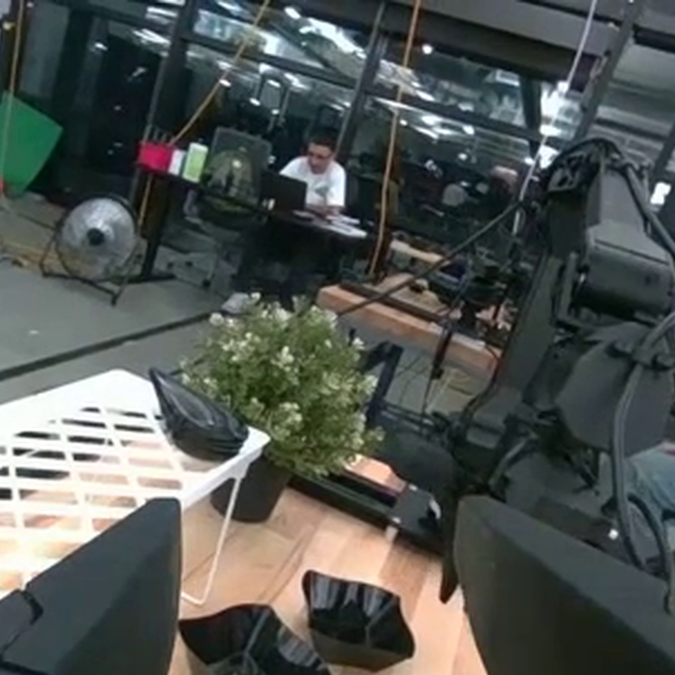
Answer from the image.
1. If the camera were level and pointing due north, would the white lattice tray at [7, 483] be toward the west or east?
west
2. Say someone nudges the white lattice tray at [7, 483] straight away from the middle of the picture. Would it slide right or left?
left
